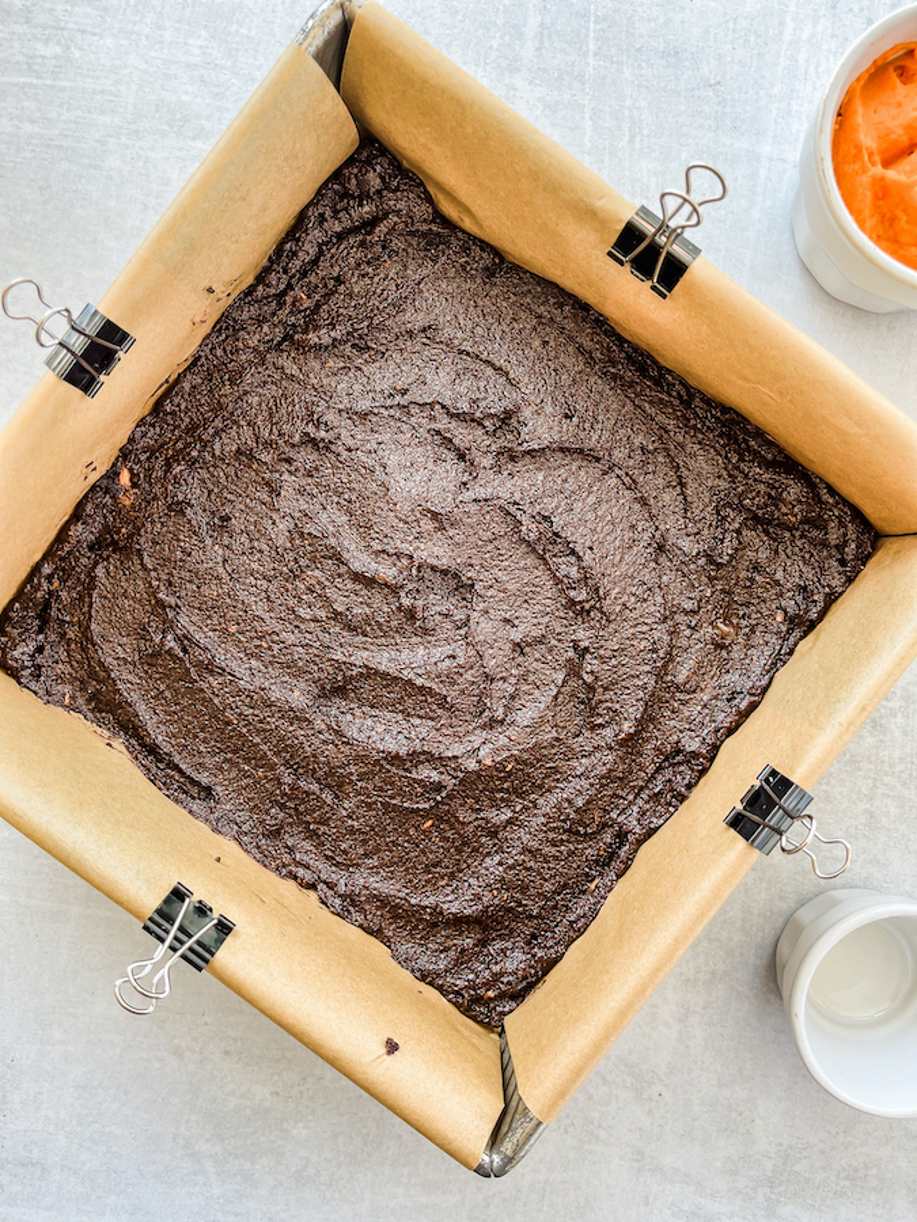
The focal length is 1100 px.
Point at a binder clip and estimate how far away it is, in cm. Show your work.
Location: (664, 235)
Edge pixels: (636, 276), (712, 167)
Apparent size = √((712 − 636)² + (276 − 167)²) = 133 px
Real size ≈ 3.5 cm
Distance = focal length × real size / apparent size = 1100 × 3.5 / 133 = 28.9 cm
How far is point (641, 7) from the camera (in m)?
0.335
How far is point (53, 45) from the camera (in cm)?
33.3
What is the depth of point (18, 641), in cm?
31.1
